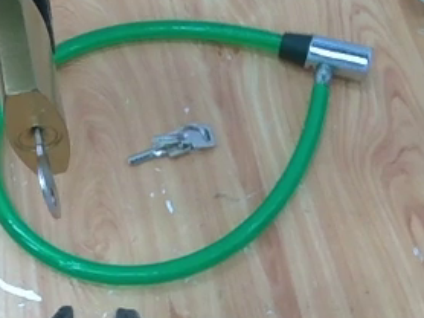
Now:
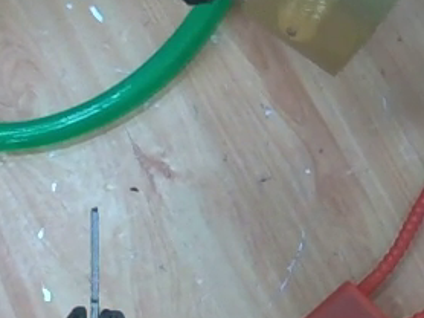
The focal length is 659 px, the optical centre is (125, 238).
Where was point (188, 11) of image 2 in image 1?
[236, 225]
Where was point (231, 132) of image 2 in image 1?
[240, 317]
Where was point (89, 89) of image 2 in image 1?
[150, 256]
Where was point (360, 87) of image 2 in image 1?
[335, 315]
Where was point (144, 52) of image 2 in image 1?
[195, 244]
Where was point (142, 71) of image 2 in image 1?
[192, 256]
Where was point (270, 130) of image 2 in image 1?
out of view
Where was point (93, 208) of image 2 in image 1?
out of view
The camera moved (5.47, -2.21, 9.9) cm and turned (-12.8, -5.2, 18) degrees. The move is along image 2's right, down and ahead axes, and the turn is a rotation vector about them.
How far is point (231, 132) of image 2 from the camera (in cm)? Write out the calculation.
Same point in image 1: (240, 317)
Lens distortion: small
Without the rotation = (240, 317) rotated by (12.8, 5.2, -18) degrees = (299, 121)
Shift in x = 299 - 231 = 68 px
Pixels from centre = 299 - 125 = 174 px
Depth = (focal length * move right - pixels from centre * move ahead) / shift = (659 * 5.47 - 174 * 9.9) / 68 = (3604.73 - 1722.6) / 68 = 1882.13 / 68 = 27.7 cm
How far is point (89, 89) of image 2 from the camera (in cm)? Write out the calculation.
Same point in image 1: (150, 256)
Lens distortion: small
Without the rotation = (150, 256) rotated by (12.8, 5.2, -18) degrees = (192, 91)
Shift in x = 192 - 89 = 103 px
Pixels from centre = 192 - 125 = 67 px
Depth = (focal length * move right - pixels from centre * move ahead) / shift = (659 * 5.47 - 67 * 9.9) / 103 = (3604.73 - 663.3) / 103 = 2941.43 / 103 = 28.6 cm
